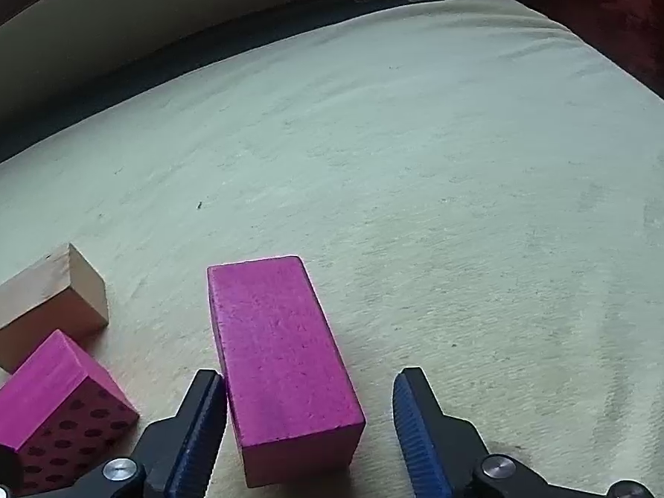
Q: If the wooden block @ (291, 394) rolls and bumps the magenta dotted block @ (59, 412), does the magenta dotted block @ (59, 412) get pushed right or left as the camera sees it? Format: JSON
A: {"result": "left"}
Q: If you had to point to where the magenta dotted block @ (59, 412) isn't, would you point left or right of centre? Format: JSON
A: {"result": "right"}
